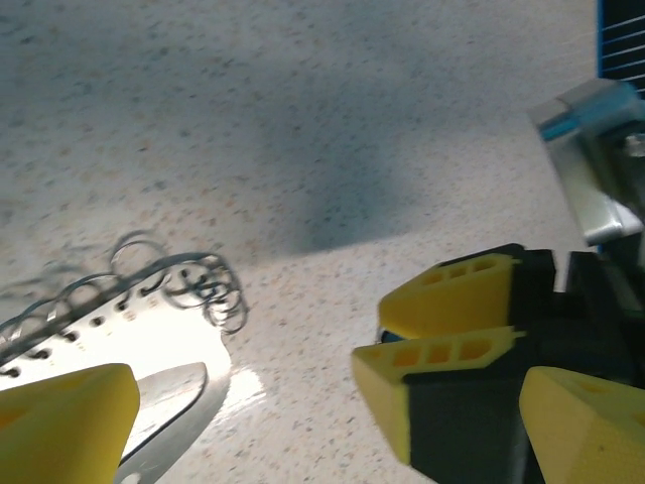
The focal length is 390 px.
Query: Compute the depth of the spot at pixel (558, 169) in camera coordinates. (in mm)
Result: 107 mm
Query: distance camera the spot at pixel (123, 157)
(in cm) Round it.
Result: 16 cm
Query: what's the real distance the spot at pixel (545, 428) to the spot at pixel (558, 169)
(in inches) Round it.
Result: 3 in
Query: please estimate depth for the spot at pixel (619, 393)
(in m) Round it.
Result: 0.07 m
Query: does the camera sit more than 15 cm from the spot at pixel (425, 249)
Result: yes
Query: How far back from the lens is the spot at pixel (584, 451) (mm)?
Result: 72 mm
